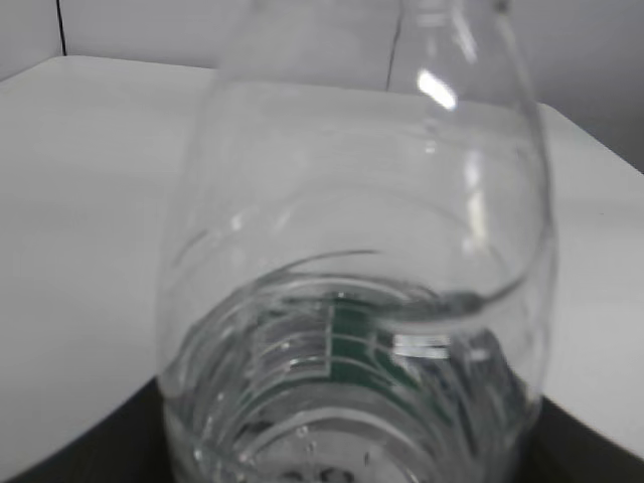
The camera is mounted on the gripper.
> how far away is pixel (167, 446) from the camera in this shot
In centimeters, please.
8.3 cm.
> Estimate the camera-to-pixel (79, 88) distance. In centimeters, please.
50.3 cm.
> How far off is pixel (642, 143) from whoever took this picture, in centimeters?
64.3 cm.
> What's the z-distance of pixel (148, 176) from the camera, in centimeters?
35.8 cm.
